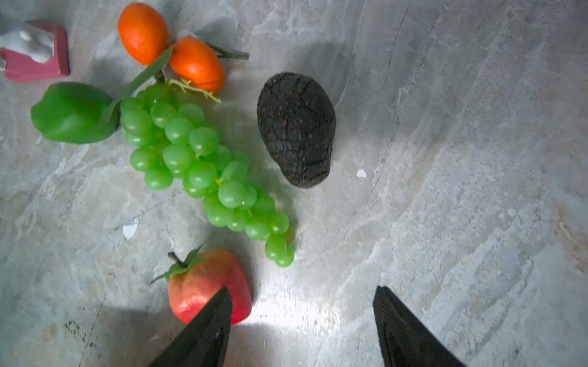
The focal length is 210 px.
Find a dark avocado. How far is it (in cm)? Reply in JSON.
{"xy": [296, 128], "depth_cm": 13.5}
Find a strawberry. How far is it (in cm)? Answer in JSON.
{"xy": [206, 282], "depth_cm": 15.9}
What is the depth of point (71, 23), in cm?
21.5
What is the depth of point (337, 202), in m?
0.187
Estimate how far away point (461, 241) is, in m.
0.174
